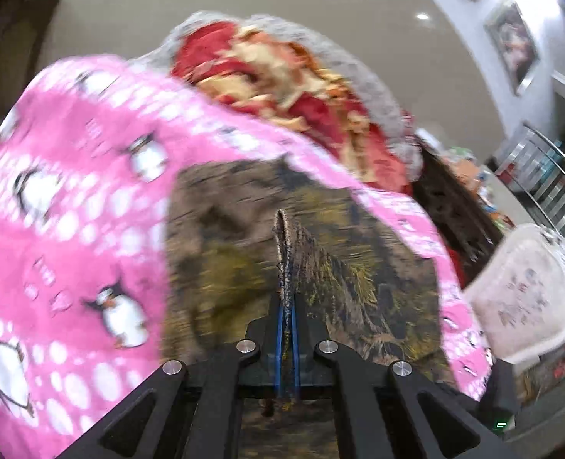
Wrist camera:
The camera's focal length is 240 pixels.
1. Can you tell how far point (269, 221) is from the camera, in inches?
9.5 inches
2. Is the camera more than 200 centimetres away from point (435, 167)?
no
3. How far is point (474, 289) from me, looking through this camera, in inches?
25.1 inches
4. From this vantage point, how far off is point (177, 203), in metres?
0.175 metres
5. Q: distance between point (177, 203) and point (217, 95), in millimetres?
263 millimetres
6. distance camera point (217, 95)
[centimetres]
34.1 centimetres
